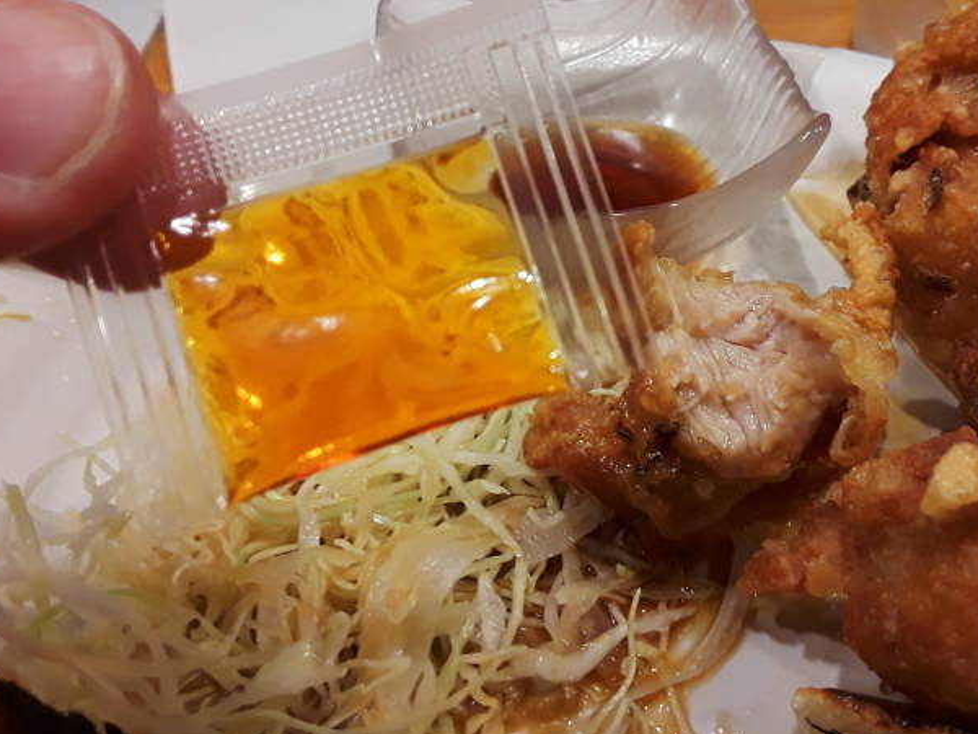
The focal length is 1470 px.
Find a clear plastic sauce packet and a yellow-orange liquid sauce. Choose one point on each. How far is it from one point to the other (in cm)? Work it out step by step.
Clear plastic sauce packet: pixel (361, 258), depth ~ 16.3 cm
Yellow-orange liquid sauce: pixel (357, 313), depth ~ 16.0 cm
Gap across the image ~ 0.6 cm
Depth gap = 16.3 - 16.0 = 0.3 cm
Distance = sqrt(gap across the image**2 + depth gap**2) = sqrt(0.6**2 + 0.3**2) = 0.7 cm
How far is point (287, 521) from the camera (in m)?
0.19
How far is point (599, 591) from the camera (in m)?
0.18
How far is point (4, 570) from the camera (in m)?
0.18
